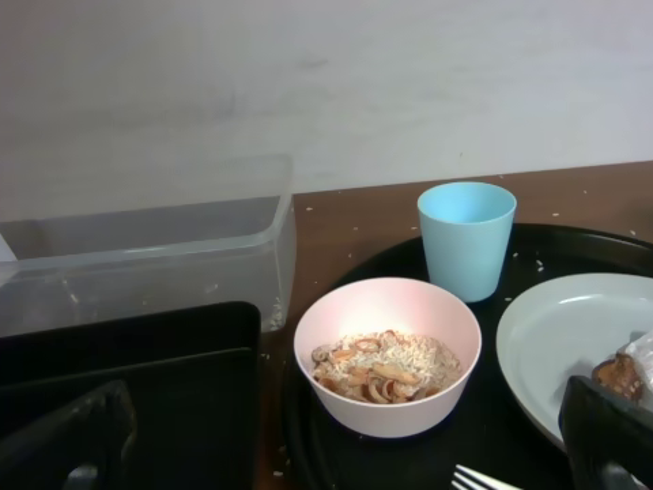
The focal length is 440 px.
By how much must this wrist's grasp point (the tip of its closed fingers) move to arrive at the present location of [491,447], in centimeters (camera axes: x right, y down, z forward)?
(9.4, 8.6, 16.0)

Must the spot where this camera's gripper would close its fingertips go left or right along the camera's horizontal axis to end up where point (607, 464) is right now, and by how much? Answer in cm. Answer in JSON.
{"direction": "right", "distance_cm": 4.8}

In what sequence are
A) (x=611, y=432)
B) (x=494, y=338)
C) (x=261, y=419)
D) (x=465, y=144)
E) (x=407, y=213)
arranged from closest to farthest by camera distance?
(x=611, y=432) < (x=261, y=419) < (x=494, y=338) < (x=407, y=213) < (x=465, y=144)

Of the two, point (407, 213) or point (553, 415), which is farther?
point (407, 213)

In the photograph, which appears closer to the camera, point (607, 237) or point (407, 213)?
point (607, 237)

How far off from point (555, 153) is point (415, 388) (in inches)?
18.43

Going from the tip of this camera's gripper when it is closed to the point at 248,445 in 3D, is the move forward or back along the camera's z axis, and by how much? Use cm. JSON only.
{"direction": "forward", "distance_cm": 18.7}

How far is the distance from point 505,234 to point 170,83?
0.453 m

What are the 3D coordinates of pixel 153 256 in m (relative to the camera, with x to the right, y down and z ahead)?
(-0.122, 0.008, 0.319)

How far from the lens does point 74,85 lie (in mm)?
573

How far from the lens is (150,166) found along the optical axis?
2.050 feet

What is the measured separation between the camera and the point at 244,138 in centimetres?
60.0

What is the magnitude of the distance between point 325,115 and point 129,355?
37.4 cm

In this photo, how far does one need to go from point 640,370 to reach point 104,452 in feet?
0.985

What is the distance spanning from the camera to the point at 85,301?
35.0 centimetres

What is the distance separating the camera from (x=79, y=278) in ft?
1.093

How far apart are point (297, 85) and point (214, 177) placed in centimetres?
17.4

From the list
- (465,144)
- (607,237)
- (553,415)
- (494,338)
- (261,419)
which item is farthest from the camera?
(465,144)

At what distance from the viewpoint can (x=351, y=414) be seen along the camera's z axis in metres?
0.249

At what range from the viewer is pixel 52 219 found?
513 mm

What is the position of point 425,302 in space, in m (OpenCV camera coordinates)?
(0.072, 0.042, 0.318)

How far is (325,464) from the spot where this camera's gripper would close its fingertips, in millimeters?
186

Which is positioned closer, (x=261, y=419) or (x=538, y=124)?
(x=261, y=419)

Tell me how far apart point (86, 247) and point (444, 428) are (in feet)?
1.471

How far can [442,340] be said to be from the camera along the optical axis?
0.305m

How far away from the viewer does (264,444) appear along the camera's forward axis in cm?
28.3

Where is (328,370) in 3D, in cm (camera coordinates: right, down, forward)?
(0.2, 8.3, 29.1)
